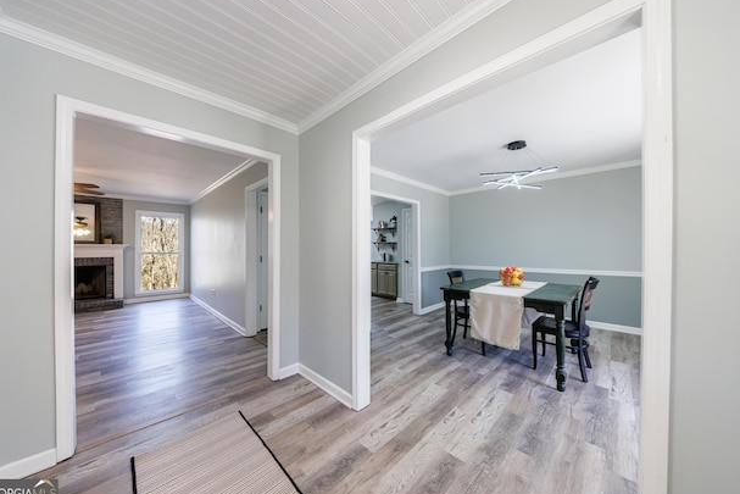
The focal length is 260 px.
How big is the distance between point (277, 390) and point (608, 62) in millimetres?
3709

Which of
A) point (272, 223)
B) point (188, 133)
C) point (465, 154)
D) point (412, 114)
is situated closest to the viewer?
point (412, 114)

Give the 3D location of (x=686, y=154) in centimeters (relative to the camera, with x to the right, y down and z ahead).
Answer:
(103, -30, 83)

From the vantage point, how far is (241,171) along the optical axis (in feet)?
13.1

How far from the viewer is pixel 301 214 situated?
2671mm

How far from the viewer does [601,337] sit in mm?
3731

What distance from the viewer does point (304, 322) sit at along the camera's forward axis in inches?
105

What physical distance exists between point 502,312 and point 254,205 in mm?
3594

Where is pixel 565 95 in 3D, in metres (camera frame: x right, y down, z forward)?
(1.67, -1.30, 2.18)

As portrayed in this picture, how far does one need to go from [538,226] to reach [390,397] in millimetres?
4141

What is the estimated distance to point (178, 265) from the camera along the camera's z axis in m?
6.77

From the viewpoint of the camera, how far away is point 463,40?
144cm

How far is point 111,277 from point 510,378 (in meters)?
7.99

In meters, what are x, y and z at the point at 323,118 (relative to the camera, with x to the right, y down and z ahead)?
(-0.44, -1.22, 2.41)

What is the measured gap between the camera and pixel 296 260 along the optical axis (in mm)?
2706

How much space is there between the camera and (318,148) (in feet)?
8.10

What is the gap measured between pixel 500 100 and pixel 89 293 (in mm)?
8524

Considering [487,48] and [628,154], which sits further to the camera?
[628,154]

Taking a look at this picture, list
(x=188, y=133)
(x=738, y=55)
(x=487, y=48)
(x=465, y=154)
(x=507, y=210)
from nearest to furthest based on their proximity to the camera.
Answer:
(x=738, y=55) → (x=487, y=48) → (x=188, y=133) → (x=465, y=154) → (x=507, y=210)

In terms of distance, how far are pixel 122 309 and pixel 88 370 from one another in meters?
3.66

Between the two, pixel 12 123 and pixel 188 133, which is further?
pixel 188 133

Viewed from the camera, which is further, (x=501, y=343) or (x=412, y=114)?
(x=501, y=343)

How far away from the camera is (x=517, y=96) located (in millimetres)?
2189
